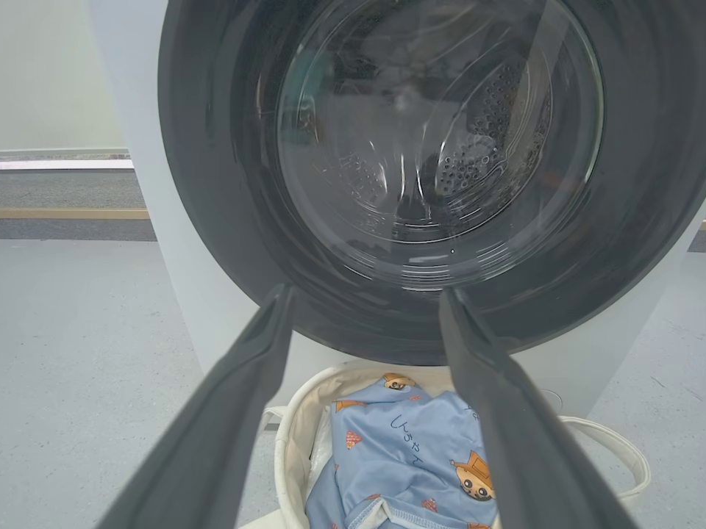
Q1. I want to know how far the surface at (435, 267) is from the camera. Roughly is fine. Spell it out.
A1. seventeen inches

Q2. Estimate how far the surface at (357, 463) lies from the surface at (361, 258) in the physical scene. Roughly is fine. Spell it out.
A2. nine inches

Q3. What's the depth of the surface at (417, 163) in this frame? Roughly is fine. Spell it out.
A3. fifteen inches

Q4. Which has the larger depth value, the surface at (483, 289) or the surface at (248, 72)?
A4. the surface at (483, 289)

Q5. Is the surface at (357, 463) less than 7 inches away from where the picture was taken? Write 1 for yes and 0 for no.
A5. 0

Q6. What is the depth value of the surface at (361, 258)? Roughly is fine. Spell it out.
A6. seventeen inches

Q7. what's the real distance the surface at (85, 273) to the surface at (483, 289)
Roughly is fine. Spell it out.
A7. forty-seven inches

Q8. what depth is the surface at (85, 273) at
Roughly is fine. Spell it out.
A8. forty-four inches

